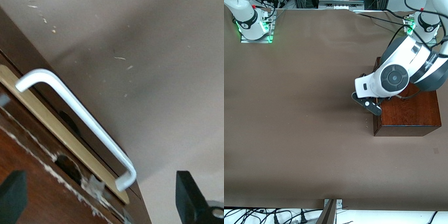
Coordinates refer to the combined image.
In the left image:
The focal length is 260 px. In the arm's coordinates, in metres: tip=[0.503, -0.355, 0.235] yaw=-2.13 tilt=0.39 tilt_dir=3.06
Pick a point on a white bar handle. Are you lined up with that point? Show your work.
White bar handle: pixel (84, 113)
Where the gripper would land: (89, 114)
Gap right in the image ~ -0.005 m
Gap up in the image ~ 0.002 m
Image right, in the arm's axes = (cos(yaw), sin(yaw)) = (cos(-2.13), sin(-2.13)) = (-0.531, -0.848)
Image up, in the arm's axes = (-sin(yaw), cos(yaw)) = (0.848, -0.531)
Move = gap right * image right + gap up * image up = -0.005 * (-0.531, -0.848) + 0.002 * (0.848, -0.531) = (0.004, 0.003) m
Goal = tip + move = (0.503, -0.355) + (0.004, 0.003) = (0.507, -0.352) m
Distance to move = sqrt(0.004**2 + 0.003**2) = 0.005 m
Lined up (within 0.02 m)? 0.005 < 0.02, so yes
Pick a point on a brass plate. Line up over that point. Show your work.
Brass plate: pixel (46, 114)
Where the gripper would land: (89, 114)
Gap right in the image ~ -0.039 m
Gap up in the image ~ 0.002 m
Image right, in the arm's axes = (cos(yaw), sin(yaw)) = (cos(-2.13), sin(-2.13)) = (-0.531, -0.848)
Image up, in the arm's axes = (-sin(yaw), cos(yaw)) = (0.848, -0.531)
Move = gap right * image right + gap up * image up = -0.039 * (-0.531, -0.848) + 0.002 * (0.848, -0.531) = (0.022, 0.032) m
Goal = tip + move = (0.503, -0.355) + (0.022, 0.032) = (0.525, -0.323) m
Distance to move = sqrt(0.022**2 + 0.032**2) = 0.039 m
Lined up to begin with (within 0.02 m)? 0.039 >= 0.02, so no
